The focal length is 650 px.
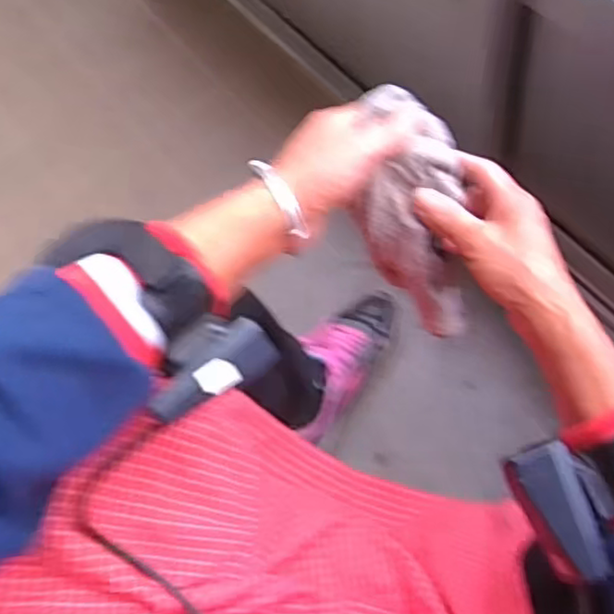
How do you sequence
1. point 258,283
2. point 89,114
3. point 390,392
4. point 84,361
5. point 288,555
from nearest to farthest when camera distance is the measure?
point 84,361
point 288,555
point 390,392
point 258,283
point 89,114

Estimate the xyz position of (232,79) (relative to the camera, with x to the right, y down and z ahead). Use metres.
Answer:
(-0.116, -0.365, 1.024)

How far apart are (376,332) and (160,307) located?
1.651ft

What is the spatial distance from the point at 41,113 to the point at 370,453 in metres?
0.765

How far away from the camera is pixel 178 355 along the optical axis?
1.202 ft

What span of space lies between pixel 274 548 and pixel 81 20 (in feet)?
3.348

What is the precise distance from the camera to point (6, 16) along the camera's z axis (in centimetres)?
118.4

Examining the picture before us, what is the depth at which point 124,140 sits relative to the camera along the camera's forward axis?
1.058 metres

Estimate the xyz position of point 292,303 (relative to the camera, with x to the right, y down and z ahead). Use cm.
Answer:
(-1.5, -1.0, 94.2)

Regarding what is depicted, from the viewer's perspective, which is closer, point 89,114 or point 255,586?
point 255,586

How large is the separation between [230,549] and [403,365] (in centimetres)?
43.2

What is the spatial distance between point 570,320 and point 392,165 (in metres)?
0.150

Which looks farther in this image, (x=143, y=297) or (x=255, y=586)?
(x=255, y=586)

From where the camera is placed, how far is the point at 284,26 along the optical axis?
1021mm

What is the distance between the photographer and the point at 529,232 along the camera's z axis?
1.260ft

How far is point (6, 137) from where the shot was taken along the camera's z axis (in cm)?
110.6

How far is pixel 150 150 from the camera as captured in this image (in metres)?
1.036

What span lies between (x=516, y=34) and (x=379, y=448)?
526 millimetres

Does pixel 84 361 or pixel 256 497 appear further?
pixel 256 497

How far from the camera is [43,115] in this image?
3.643 feet

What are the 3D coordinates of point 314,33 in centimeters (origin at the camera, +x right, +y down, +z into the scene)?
(1.2, -42.4, 96.1)

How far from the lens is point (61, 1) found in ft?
3.888

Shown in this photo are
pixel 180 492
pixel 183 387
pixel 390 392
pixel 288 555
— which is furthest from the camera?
pixel 390 392
